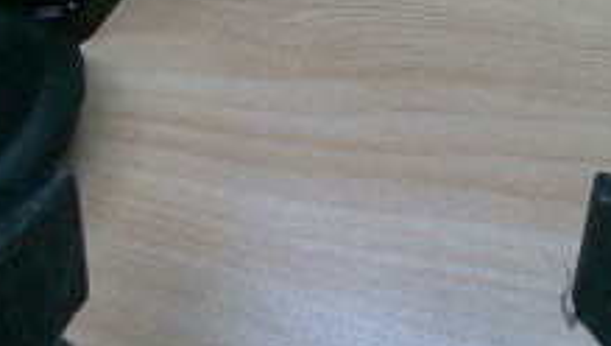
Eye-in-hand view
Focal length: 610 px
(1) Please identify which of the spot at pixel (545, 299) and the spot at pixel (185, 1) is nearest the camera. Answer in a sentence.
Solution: Of the spot at pixel (185, 1) and the spot at pixel (545, 299), the one nearer the lens is the spot at pixel (545, 299).
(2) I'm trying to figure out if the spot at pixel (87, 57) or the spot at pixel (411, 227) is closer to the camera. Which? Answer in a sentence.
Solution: In this photo, of the spot at pixel (87, 57) and the spot at pixel (411, 227), the one closer to the camera is the spot at pixel (411, 227).
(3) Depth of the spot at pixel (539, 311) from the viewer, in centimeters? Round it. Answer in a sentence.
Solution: The distance between the lens and the spot at pixel (539, 311) is 15cm.
